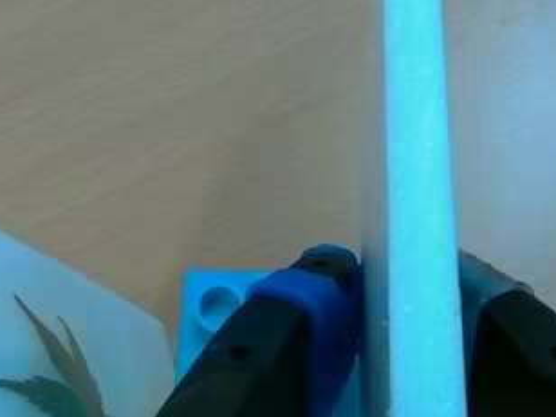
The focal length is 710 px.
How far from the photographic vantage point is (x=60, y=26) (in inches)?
8.95

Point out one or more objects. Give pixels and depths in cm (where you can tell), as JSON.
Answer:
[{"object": "small blue block", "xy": [212, 313]}, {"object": "white card", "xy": [417, 230], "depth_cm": 7.8}]

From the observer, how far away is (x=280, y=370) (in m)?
0.092

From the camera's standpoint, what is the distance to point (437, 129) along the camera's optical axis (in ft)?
0.270

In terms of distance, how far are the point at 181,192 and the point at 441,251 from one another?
0.127 metres

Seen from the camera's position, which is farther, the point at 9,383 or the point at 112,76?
the point at 112,76

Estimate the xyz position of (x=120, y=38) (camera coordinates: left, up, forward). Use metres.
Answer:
(0.048, 0.051, 0.221)

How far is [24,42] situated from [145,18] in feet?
0.128

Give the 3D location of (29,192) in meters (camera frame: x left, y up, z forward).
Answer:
(0.070, 0.004, 0.205)

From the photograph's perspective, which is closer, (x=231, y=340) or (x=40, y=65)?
(x=231, y=340)

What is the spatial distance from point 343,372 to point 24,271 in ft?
0.181

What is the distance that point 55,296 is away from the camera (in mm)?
126

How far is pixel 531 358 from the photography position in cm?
8.8

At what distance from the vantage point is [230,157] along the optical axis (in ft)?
0.648

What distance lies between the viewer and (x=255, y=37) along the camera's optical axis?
0.212m

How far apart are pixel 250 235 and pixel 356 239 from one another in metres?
0.028

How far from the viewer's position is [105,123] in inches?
8.25

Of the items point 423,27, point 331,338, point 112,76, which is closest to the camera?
point 423,27
